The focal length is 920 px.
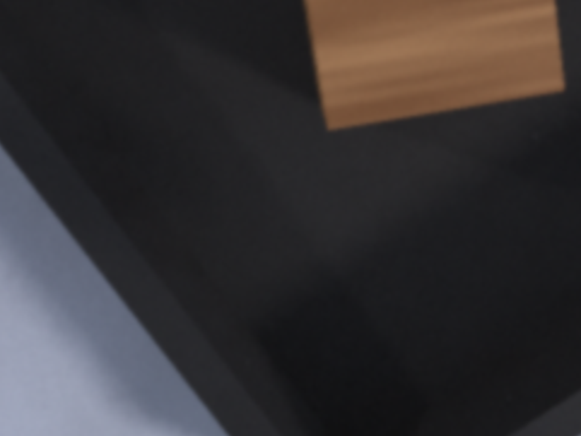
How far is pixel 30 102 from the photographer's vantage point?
0.155 meters

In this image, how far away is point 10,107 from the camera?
0.497ft

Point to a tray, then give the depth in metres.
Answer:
[495,251], 0.187 metres

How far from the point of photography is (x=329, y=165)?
0.183 m

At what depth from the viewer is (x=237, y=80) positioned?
18.0cm

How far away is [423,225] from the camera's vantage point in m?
0.186

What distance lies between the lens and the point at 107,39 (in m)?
0.178

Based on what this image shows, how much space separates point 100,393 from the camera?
0.197m

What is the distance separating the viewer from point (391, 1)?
0.459 ft
